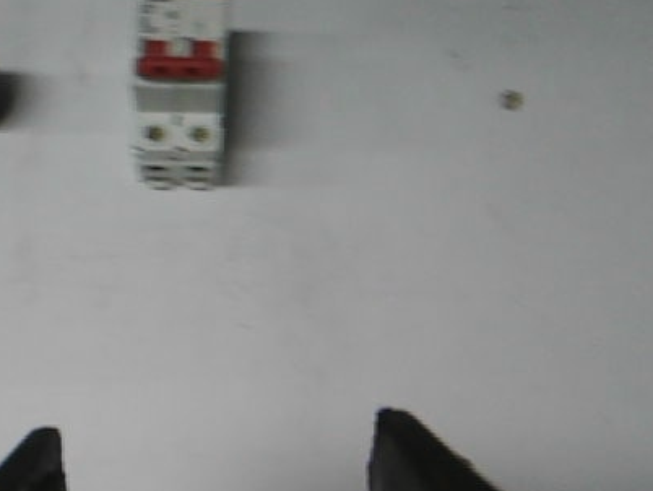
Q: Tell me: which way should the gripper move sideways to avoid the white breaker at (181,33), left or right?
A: Right
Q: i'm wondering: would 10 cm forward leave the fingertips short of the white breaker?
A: Yes
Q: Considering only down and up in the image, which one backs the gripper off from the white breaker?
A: Down
